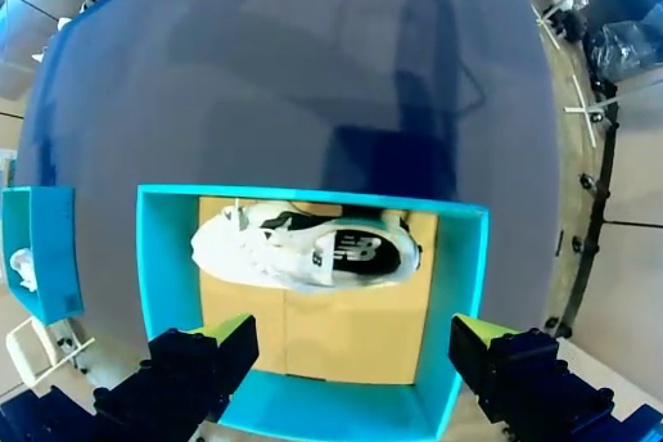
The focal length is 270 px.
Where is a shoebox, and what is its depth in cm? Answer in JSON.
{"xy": [352, 370], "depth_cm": 37.9}
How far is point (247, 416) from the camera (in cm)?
26.5
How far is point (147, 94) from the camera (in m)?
0.365
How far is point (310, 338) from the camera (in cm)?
37.7
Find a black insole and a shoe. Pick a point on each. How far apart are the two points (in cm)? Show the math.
Black insole: pixel (364, 253), depth ≈ 32.8 cm
Shoe: pixel (270, 244), depth ≈ 28.3 cm
Offset in the image plane ≈ 10.4 cm
Depth offset = 32.8 − 28.3 = 4.5 cm
Distance = √(offset in the image plane² + depth offset²) = √(10.4² + 4.5²) = 11.3 cm
